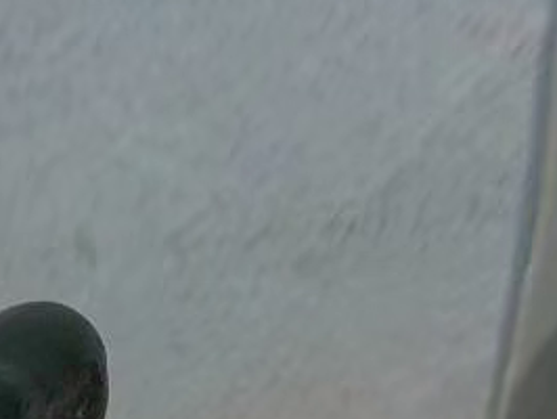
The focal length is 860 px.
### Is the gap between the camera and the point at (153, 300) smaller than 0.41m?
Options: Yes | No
Yes

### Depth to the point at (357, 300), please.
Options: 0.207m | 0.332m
0.207m

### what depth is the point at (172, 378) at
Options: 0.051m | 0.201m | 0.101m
0.201m

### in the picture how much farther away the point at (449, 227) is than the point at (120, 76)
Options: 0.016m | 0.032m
0.032m

